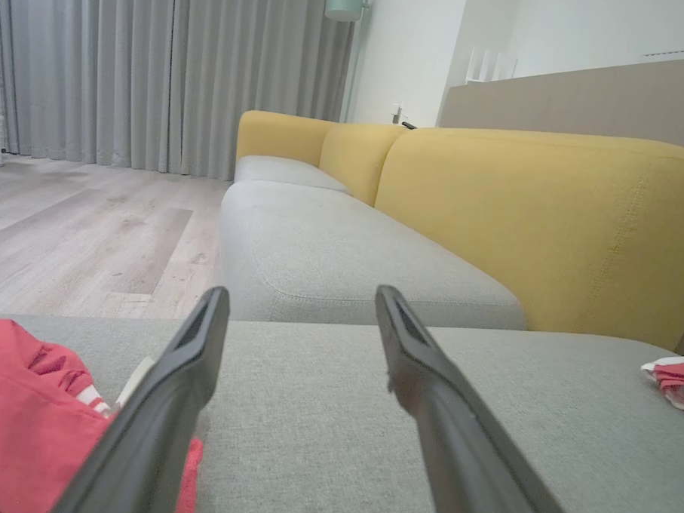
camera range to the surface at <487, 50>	1784 mm
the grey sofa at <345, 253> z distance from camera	743 mm
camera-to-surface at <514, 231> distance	889 mm
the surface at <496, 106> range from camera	1492 mm
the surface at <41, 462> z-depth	133 mm
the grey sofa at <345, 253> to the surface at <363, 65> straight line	2776 mm
